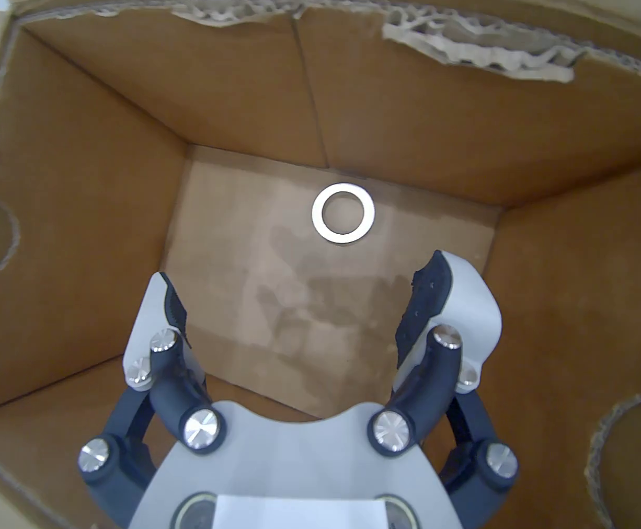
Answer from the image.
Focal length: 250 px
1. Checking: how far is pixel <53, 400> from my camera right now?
14.9 cm
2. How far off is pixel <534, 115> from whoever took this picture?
8.8 cm
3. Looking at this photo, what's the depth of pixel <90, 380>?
17.8 cm
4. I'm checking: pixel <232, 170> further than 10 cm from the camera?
yes
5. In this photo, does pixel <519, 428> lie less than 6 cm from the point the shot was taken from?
no
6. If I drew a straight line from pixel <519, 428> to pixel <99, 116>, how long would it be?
31.0 cm
